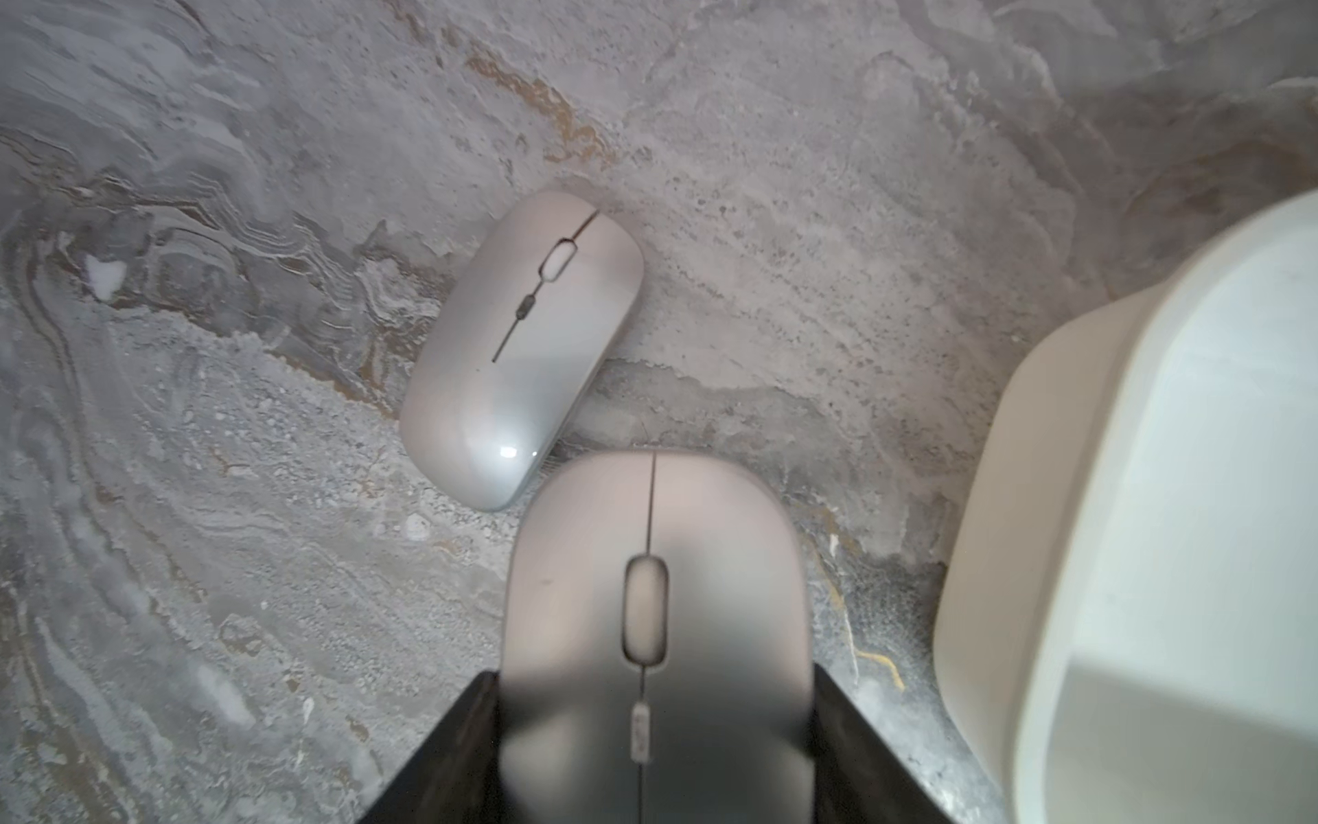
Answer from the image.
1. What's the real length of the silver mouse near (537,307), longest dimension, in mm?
104 millimeters
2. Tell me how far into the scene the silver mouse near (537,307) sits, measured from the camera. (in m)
0.149 meters
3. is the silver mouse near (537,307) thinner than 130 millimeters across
yes
